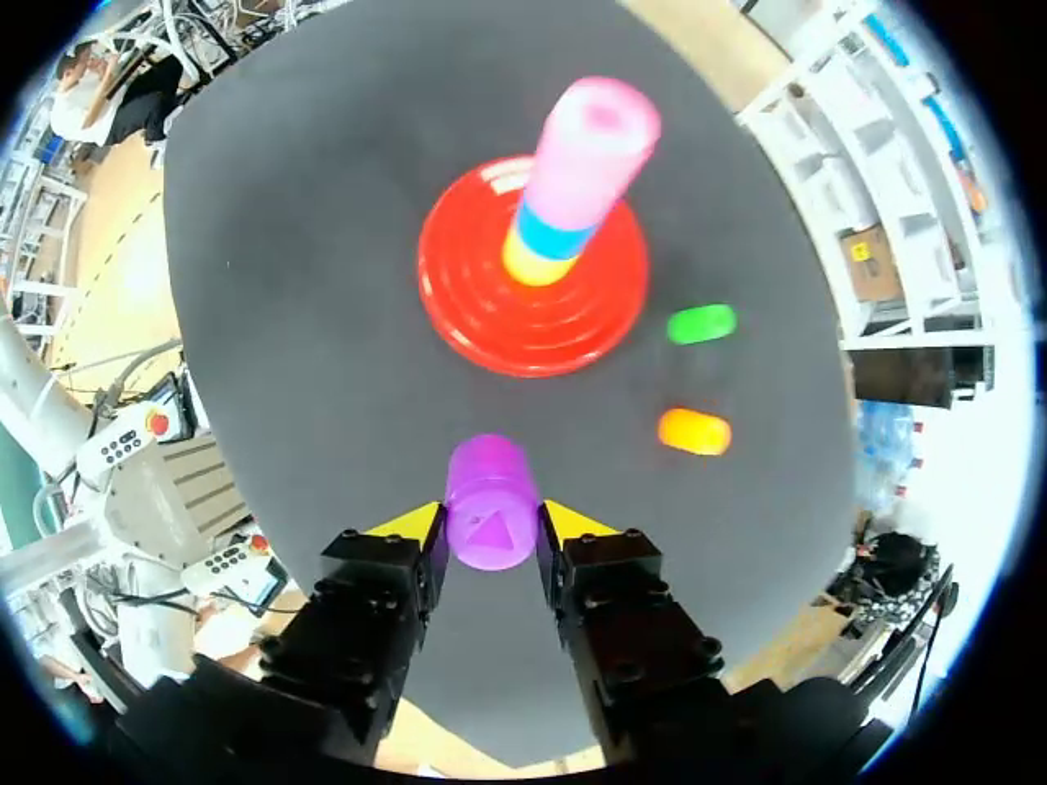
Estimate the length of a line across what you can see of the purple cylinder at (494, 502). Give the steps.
Physical size ≈ 2.9 cm
Opposite edges: (445, 502), (537, 502)
Apparent size = 537 - 445 = 92 px
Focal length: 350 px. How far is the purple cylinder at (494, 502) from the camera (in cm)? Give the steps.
Distance from the camera = focal length × physical size / apparent size = 350 × 2.9 / 92 = 11.0 cm
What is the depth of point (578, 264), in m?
0.233
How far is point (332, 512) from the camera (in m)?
0.256
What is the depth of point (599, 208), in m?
0.124
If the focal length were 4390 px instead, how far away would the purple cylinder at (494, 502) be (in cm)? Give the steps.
Distance from the camera = focal length × physical size / apparent size = 4390 × 2.9 / 92 = 138.4 cm
